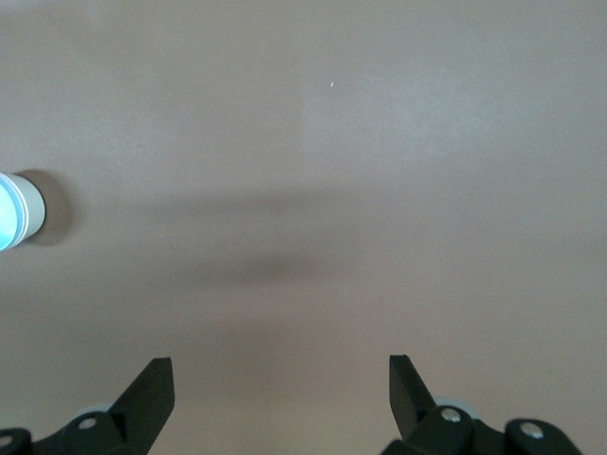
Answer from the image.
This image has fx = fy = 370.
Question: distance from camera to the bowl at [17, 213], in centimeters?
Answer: 52 centimeters or so.

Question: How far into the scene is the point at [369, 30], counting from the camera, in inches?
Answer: The depth is 18 inches.

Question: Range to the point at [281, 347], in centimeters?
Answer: It's 57 centimeters away.

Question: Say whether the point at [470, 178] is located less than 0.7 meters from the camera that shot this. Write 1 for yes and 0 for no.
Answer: 1

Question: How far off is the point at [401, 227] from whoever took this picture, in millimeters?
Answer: Somewhere near 508 millimeters.

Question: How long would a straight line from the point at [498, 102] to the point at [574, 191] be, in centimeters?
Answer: 15 centimeters

